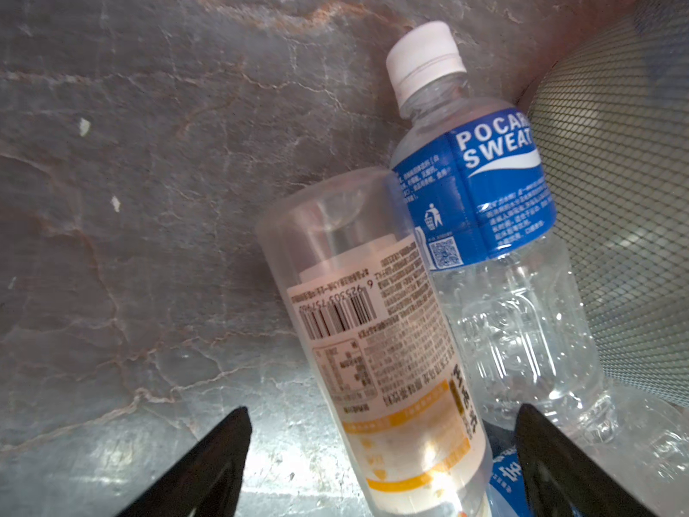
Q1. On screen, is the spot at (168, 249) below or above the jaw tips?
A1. above

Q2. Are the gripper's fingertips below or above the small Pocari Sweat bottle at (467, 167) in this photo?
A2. below

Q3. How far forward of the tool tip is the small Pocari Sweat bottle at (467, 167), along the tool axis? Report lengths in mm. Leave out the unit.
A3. 44

